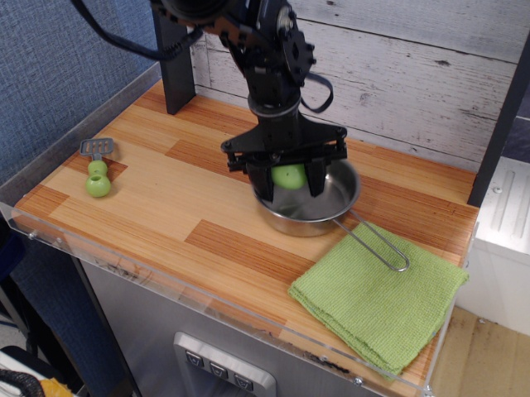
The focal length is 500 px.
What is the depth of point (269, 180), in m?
0.454
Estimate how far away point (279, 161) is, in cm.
42.2
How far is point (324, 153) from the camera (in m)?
0.409
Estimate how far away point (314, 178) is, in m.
0.425
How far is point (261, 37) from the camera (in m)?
0.290
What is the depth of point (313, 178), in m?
0.425
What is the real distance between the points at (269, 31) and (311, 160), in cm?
13.8
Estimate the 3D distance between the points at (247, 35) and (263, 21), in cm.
1.2
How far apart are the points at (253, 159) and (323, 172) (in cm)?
5.9
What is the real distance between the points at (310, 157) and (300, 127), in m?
0.026
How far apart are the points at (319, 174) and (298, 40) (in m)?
0.125
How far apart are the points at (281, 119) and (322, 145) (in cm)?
5.1
